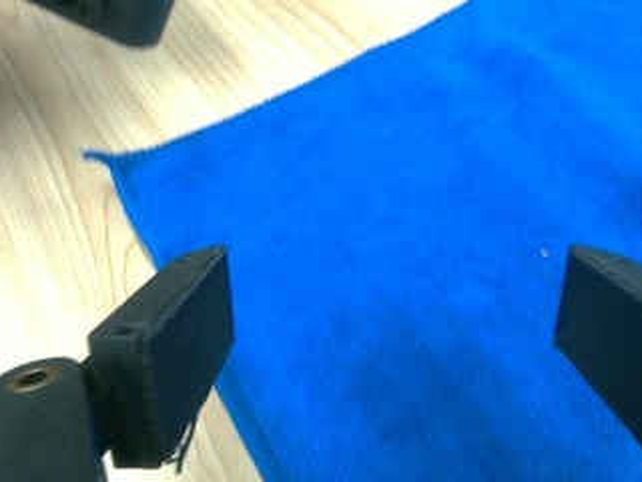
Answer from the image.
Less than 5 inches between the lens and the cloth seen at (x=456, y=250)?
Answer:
no
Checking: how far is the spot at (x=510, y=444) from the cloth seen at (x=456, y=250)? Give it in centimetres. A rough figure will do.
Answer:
6 centimetres
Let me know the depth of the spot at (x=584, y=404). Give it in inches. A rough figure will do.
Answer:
5 inches
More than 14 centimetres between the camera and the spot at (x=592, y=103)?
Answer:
yes
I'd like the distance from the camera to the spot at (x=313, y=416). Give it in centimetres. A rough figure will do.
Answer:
13 centimetres
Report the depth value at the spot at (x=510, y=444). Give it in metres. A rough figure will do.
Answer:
0.12 metres
